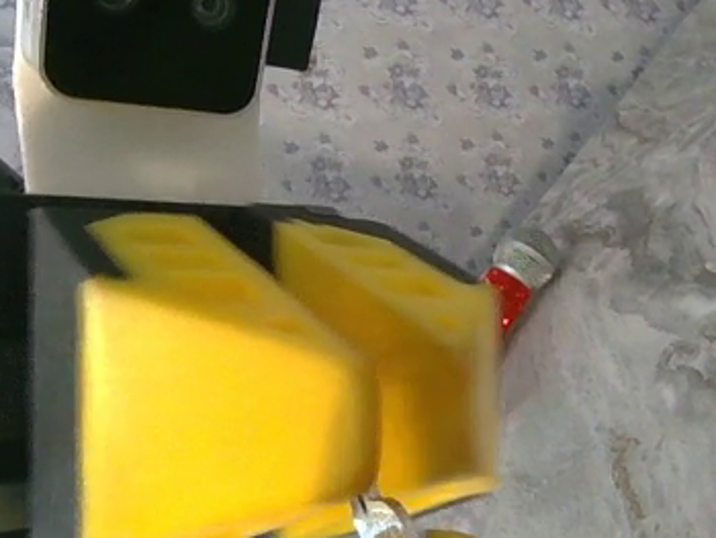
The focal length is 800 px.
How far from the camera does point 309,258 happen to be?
5.24 inches

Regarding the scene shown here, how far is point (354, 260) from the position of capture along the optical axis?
0.13 meters

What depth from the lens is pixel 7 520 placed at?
0.489ft

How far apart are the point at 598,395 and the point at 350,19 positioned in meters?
0.43

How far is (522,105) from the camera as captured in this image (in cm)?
79.5

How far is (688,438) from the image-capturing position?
0.41m

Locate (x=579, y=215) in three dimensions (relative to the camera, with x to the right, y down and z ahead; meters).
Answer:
(0.188, -0.045, 0.669)

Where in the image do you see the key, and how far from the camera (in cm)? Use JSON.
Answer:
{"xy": [387, 522], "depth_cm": 8.5}

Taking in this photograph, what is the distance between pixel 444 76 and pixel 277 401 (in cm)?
72.0

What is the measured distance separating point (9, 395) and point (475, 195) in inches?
26.90

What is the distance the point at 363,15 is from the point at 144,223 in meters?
0.66

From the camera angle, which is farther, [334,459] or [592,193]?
[592,193]

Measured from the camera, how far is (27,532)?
0.15 m

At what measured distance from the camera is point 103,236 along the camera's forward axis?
116 mm

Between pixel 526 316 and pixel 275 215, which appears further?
pixel 526 316

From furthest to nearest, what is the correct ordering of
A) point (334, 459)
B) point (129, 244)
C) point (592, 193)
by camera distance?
point (592, 193) → point (129, 244) → point (334, 459)

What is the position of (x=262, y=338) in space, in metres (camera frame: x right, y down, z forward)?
(-0.010, 0.008, 0.089)

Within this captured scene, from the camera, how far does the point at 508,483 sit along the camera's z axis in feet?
1.66
